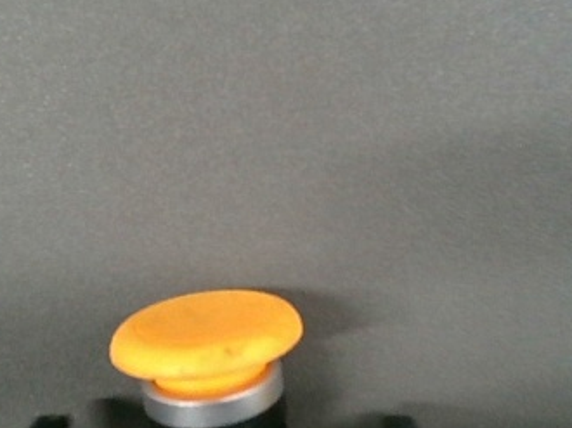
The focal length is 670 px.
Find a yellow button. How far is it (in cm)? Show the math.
Position in the image: (203, 345)
Edge pixels: (110, 356), (301, 334)
Size in the image = √((301 − 110)² + (356 − 334)²) = 192 px
Actual size ≈ 4.0 cm
Distance = focal length × actual size / size in the image = 670 × 4.0 / 192 = 14.0 cm
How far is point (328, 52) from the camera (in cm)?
15.0
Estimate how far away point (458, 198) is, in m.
0.15
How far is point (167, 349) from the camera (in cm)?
13.3
